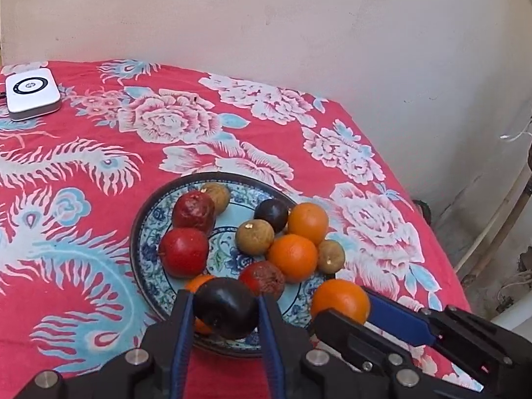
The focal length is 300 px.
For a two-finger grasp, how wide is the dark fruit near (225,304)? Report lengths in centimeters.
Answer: roughly 3 cm
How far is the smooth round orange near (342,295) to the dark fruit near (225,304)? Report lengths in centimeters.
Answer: ~7 cm
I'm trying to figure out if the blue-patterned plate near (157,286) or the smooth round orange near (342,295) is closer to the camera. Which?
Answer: The smooth round orange.
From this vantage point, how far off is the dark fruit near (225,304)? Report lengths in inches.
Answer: Its depth is about 4 in.
